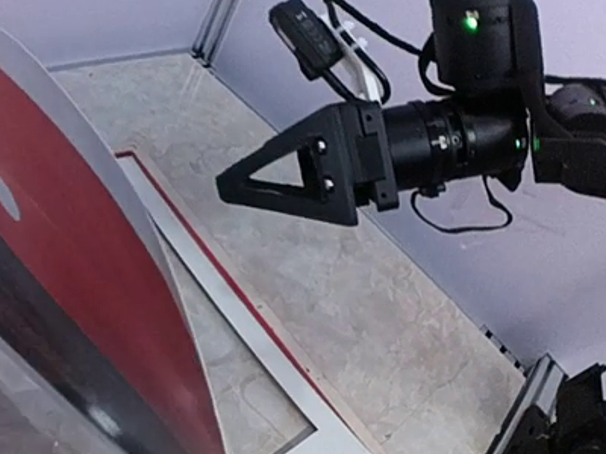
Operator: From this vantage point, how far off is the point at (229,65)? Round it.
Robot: 90 centimetres
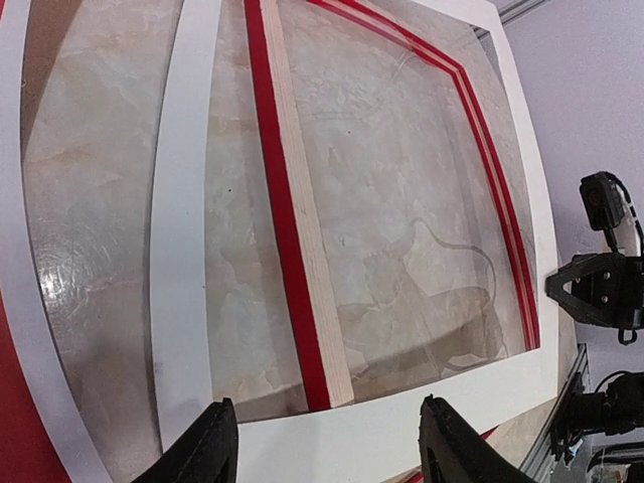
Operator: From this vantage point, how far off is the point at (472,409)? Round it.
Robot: 20 centimetres
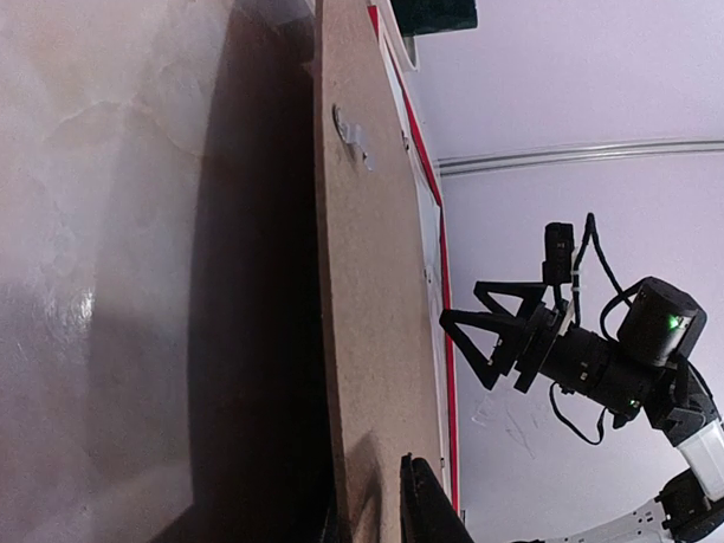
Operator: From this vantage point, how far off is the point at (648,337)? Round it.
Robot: 29 centimetres
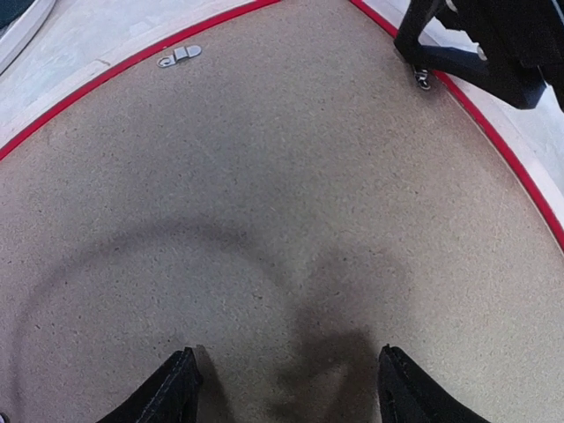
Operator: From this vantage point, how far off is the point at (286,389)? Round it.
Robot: 9 centimetres
